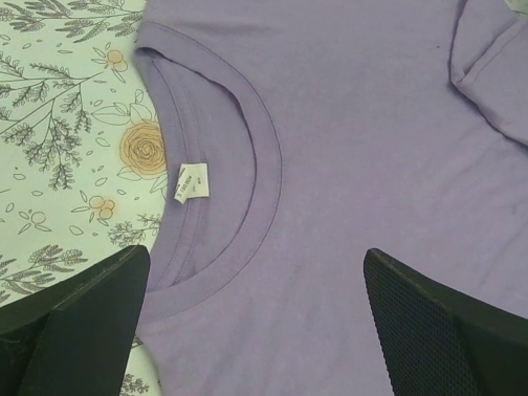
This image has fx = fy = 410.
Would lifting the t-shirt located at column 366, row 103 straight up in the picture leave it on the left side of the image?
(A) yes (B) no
B

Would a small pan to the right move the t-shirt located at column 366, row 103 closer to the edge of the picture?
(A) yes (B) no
B

